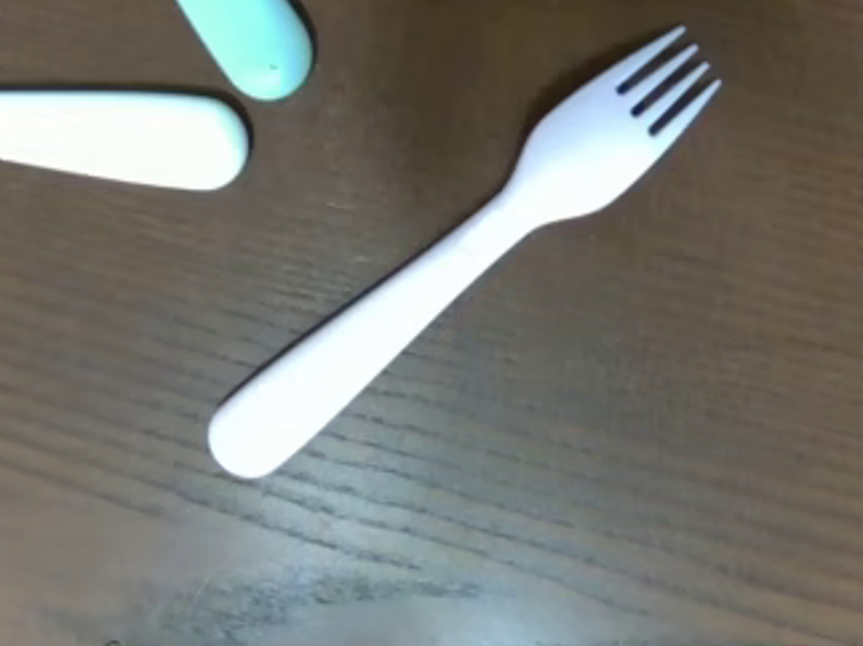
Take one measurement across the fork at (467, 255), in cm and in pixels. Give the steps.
Real size ~ 15.8 cm
Edges: (224, 468), (689, 62)
Size in pixels = sqrt((689 - 224)**2 + (468 - 62)**2) = 617 px
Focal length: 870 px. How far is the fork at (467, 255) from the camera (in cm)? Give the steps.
Distance = focal length * real size / size in pixels = 870 * 15.8 / 617 = 22.3 cm
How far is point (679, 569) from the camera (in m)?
0.24
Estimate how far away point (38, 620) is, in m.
0.25
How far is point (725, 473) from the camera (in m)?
0.23
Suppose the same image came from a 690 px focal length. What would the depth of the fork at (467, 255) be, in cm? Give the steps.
Distance = focal length * real size / size in pixels = 690 * 15.8 / 617 = 17.7 cm
